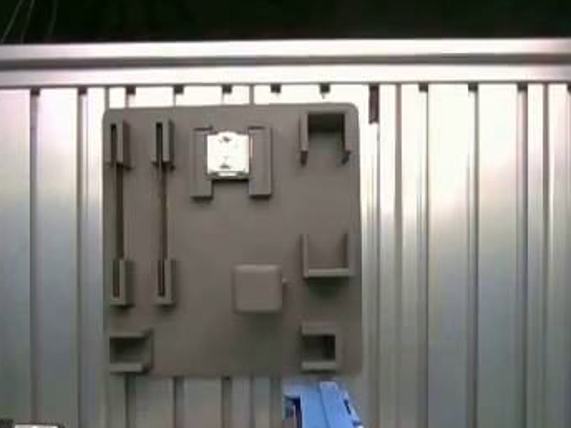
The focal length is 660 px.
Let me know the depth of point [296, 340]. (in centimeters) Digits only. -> 52.0
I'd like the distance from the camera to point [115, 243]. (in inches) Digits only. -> 20.7
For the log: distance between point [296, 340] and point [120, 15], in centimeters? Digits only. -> 109.6
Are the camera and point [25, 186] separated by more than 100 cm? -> no
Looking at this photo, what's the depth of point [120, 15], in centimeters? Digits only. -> 142.2
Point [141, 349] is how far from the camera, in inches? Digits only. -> 19.7
